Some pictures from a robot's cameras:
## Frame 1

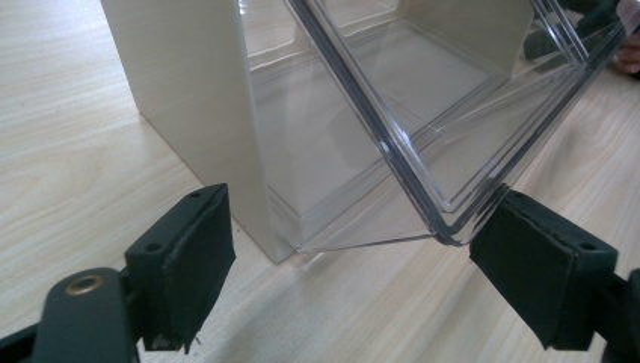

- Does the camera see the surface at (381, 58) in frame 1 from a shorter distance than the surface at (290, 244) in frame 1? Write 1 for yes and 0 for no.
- 0
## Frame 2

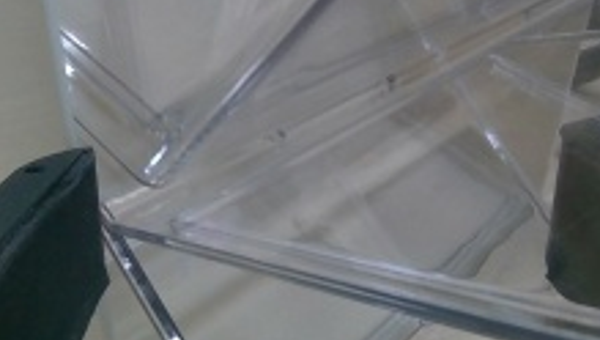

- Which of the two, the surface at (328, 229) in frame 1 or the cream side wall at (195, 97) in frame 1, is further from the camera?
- the surface at (328, 229) in frame 1
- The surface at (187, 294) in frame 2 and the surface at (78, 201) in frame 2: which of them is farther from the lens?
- the surface at (187, 294) in frame 2
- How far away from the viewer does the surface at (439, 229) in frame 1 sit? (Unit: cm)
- ~7.0 cm
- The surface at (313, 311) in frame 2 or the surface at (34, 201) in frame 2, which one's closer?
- the surface at (34, 201) in frame 2
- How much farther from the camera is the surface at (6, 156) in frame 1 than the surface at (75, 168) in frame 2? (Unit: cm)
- 7.2 cm
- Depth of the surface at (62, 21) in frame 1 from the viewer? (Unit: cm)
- ~23.2 cm
